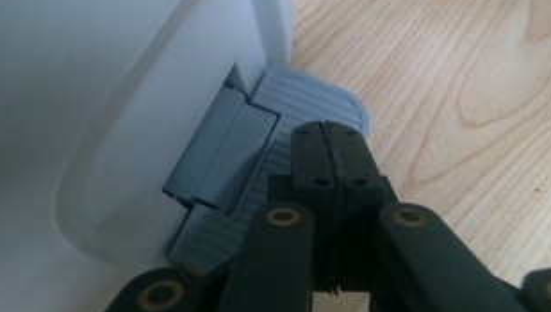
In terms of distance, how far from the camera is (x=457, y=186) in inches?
4.63

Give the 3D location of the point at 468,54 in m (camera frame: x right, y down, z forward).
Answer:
(0.068, -0.036, 0.133)

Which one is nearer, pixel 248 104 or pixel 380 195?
pixel 380 195

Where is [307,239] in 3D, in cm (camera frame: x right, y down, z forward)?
(0.5, 1.4, 6.4)

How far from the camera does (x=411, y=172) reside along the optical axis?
12.1cm

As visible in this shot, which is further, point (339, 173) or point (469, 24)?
point (469, 24)

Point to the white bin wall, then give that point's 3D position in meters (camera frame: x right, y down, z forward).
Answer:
(66, 54), at (-0.027, -0.013, 0.049)

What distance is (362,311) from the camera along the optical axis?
110 millimetres

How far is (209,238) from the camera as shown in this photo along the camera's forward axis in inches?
3.68

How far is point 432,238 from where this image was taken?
64mm

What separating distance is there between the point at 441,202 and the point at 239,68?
0.072 meters

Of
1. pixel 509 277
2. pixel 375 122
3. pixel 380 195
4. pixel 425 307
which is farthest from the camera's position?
pixel 375 122

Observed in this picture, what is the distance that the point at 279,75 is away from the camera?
0.119 metres

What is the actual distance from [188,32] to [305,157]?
0.036 meters

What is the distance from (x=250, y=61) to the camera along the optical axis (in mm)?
110

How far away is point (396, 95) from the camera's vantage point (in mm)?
131

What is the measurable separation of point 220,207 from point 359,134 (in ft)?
0.127

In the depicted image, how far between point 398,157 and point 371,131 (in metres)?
0.012
